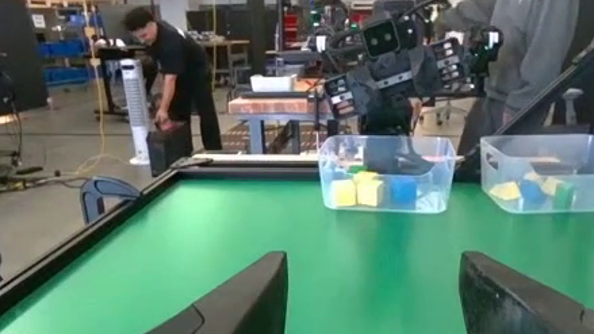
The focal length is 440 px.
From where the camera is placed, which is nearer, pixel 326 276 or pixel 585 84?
pixel 326 276

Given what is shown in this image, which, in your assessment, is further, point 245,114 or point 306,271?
point 245,114

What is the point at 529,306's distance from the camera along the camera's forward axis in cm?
7.1

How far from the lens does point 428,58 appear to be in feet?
1.759

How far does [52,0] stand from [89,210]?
193.18 inches

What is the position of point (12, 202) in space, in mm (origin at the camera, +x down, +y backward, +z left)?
(254, -3238, 1982)

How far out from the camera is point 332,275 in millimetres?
461

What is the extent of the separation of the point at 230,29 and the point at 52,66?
1.912 metres

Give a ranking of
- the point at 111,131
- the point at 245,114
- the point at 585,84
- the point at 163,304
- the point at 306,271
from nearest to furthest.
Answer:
1. the point at 163,304
2. the point at 306,271
3. the point at 585,84
4. the point at 245,114
5. the point at 111,131

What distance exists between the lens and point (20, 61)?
4.147 meters

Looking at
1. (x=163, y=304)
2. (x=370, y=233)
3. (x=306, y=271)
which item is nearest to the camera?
(x=163, y=304)

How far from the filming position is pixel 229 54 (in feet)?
15.442

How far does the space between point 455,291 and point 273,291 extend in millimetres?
377

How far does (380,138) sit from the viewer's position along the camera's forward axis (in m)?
0.708

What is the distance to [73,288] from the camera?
0.469 metres

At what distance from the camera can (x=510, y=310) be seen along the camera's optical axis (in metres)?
0.076

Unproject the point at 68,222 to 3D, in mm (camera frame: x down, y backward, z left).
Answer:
(348, -2817, 1404)

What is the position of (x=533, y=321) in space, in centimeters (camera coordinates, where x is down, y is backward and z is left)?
(2.6, -6.8, -4.0)

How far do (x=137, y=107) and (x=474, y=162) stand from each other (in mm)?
3623

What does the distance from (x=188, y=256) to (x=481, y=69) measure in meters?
1.501

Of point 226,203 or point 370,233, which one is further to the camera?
point 226,203

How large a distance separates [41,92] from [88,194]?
430.1cm

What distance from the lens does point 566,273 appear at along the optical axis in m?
0.428
